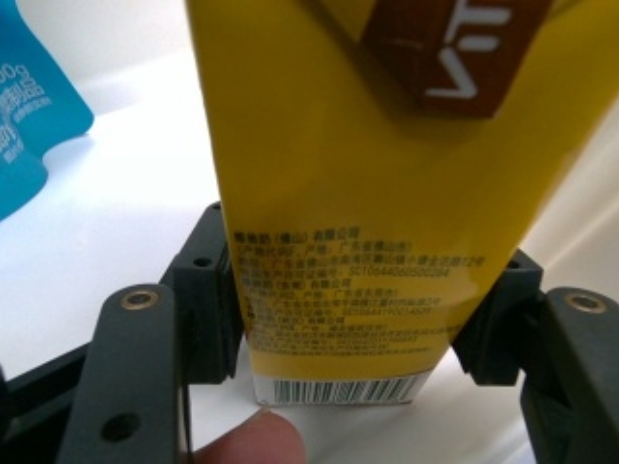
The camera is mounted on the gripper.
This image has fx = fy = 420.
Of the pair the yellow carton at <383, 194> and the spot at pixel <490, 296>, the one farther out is the spot at pixel <490, 296>.
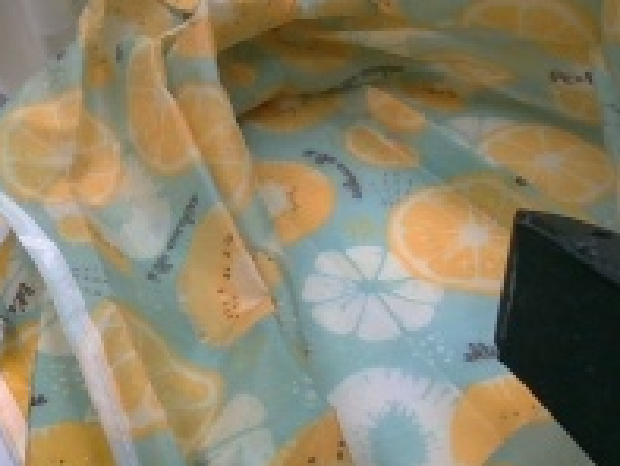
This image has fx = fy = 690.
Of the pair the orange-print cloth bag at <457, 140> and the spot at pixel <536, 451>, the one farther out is the orange-print cloth bag at <457, 140>.
